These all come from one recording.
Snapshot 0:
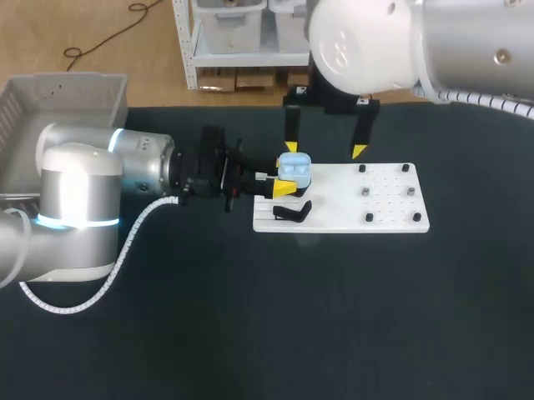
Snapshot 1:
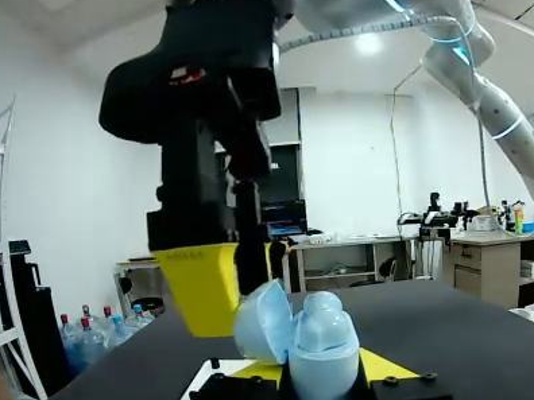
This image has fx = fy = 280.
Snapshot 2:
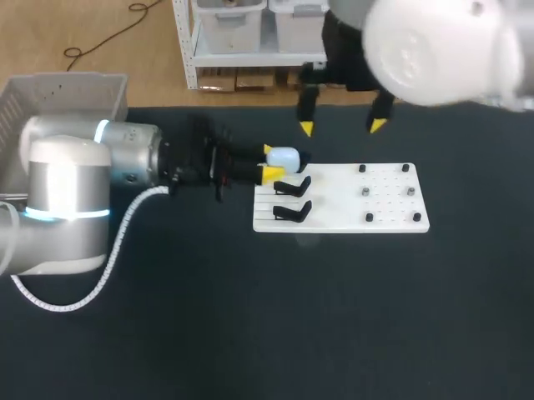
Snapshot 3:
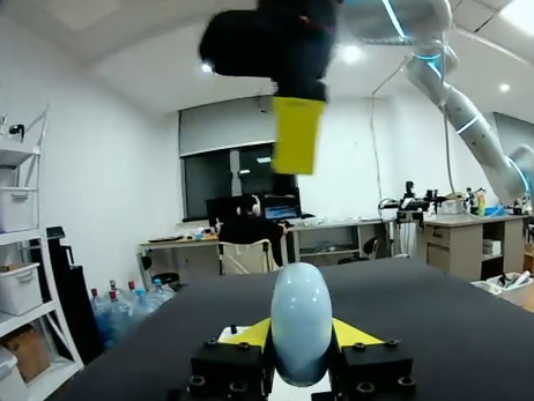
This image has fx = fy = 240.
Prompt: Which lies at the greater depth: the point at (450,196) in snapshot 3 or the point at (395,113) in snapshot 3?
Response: The point at (395,113) in snapshot 3

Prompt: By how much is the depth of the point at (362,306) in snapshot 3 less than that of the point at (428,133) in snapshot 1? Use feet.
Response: 7.2 feet

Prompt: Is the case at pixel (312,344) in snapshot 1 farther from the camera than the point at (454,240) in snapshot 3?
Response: No

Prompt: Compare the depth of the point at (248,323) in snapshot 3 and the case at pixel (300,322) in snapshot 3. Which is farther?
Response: The point at (248,323) in snapshot 3

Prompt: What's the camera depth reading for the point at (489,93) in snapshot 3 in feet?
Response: Approx. 6.3 feet

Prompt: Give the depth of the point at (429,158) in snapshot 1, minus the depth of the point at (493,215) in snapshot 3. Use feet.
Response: 3.8 feet

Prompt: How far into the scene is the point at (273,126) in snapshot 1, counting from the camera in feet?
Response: Approx. 9.8 feet

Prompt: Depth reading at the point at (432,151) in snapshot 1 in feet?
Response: Approx. 8.3 feet

